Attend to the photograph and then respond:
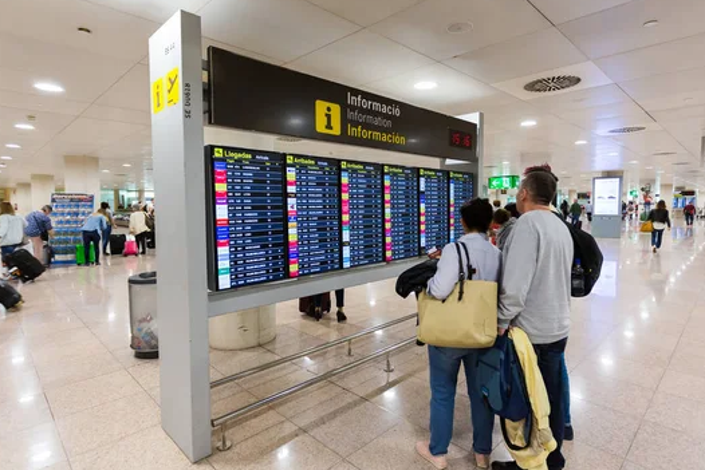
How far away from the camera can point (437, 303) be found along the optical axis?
6.85ft

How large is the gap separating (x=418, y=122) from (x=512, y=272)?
6.86ft

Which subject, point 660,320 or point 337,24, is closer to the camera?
point 337,24

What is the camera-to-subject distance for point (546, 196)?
81.0 inches

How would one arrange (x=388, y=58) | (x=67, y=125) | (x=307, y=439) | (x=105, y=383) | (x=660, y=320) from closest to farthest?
(x=307, y=439) → (x=105, y=383) → (x=388, y=58) → (x=660, y=320) → (x=67, y=125)

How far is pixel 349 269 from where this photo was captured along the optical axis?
127 inches

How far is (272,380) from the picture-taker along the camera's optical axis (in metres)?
3.41

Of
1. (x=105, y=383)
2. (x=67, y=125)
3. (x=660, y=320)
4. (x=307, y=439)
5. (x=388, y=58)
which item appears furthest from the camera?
(x=67, y=125)

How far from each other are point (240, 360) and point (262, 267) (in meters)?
1.72

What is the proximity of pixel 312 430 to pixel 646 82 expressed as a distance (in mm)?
5995

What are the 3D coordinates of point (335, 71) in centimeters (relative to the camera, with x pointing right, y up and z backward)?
(-21, 205, -471)

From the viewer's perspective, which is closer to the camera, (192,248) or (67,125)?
(192,248)

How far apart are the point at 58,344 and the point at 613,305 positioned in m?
7.34

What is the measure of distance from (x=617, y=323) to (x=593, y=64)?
10.6 ft

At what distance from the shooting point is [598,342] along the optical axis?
4264 mm

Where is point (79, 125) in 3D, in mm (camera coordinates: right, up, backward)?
(-5277, 2127, -7253)

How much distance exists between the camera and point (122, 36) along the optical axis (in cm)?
360

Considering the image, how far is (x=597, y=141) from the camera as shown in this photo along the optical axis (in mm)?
9665

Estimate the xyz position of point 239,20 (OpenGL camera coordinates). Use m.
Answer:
(-1.01, 1.92, -3.35)

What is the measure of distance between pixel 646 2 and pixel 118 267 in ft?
35.9

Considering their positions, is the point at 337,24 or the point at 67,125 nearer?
the point at 337,24

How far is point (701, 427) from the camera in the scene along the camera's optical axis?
8.71 feet

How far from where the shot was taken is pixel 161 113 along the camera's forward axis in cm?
237
